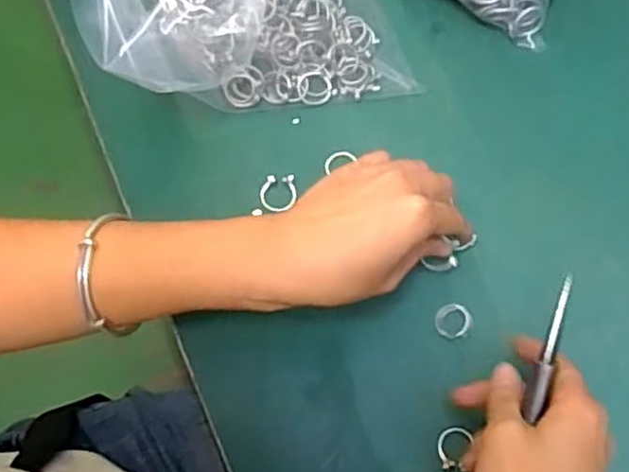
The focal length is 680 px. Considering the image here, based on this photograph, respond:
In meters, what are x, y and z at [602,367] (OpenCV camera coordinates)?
(0.172, 0.078, 0.387)

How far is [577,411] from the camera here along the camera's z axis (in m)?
0.29

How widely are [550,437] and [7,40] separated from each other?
1.36 meters

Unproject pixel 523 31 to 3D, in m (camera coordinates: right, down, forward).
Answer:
(0.147, -0.142, 0.469)

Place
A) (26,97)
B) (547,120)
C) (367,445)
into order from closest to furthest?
1. (367,445)
2. (547,120)
3. (26,97)

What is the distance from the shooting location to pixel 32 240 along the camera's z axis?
360 millimetres

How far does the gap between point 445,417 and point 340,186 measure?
14.6 cm

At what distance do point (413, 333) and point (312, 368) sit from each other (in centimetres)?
6.4

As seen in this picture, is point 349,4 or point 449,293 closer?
point 449,293

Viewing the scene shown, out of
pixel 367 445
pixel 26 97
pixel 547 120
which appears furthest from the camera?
pixel 26 97

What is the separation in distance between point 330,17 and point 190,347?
0.24 metres

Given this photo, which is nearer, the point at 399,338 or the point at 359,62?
the point at 399,338

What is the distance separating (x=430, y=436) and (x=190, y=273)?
0.16 meters

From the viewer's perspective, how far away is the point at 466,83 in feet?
1.53

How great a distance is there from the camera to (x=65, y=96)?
1356 mm

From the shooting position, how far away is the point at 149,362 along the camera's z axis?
57.6 cm

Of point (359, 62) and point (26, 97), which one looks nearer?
point (359, 62)

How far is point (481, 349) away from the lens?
1.280 ft

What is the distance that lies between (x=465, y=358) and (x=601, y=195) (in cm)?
14.4

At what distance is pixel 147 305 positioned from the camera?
1.161ft

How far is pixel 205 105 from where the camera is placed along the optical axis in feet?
1.54

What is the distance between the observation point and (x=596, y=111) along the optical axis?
1.484 ft

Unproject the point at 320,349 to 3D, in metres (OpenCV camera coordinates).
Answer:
(0.005, 0.068, 0.407)
